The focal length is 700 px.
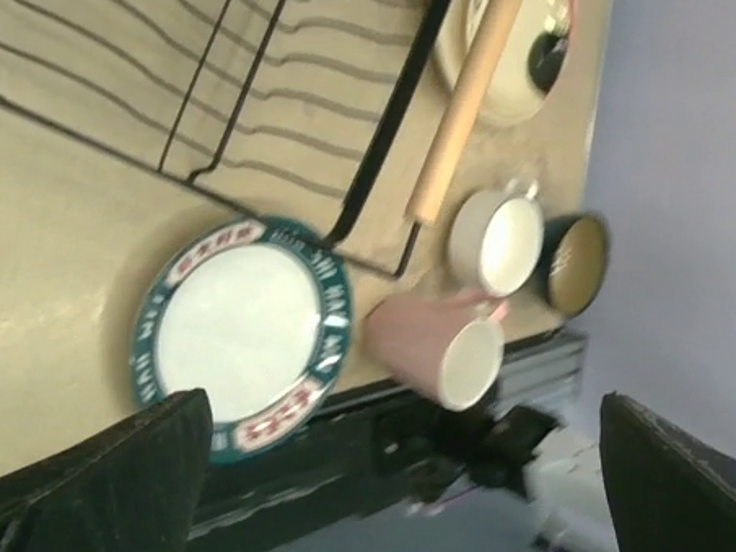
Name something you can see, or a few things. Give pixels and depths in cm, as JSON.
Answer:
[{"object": "dark bowl", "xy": [573, 262], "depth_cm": 78.1}]

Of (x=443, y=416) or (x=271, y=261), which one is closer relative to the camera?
(x=271, y=261)

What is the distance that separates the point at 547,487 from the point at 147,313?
38.3cm

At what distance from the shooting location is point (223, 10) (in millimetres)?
494

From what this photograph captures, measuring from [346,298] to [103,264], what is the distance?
206mm

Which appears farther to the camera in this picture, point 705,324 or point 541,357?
point 541,357

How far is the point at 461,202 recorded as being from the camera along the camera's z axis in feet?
2.369

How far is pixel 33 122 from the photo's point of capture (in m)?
0.440

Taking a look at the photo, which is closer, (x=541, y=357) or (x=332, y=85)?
(x=332, y=85)

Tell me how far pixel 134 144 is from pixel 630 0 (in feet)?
2.192

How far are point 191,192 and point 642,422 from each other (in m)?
0.448

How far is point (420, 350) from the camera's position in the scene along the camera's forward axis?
604 millimetres

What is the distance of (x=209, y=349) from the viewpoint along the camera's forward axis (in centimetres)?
55.4

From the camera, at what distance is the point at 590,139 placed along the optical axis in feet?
2.844

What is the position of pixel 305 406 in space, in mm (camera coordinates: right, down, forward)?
(-53, 113, 616)

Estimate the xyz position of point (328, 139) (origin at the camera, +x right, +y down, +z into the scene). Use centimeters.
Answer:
(-3.1, -11.3, 59.0)

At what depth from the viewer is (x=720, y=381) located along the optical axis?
817 mm

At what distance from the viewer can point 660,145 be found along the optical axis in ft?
2.789
